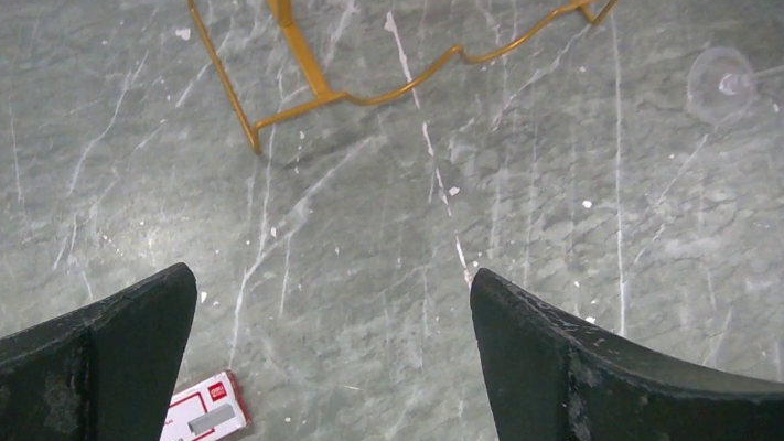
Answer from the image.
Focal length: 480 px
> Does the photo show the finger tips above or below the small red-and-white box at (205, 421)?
In the photo, the finger tips are above the small red-and-white box at (205, 421).
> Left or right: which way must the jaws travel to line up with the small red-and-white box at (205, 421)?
With the gripper as reference, the small red-and-white box at (205, 421) sits to the left.
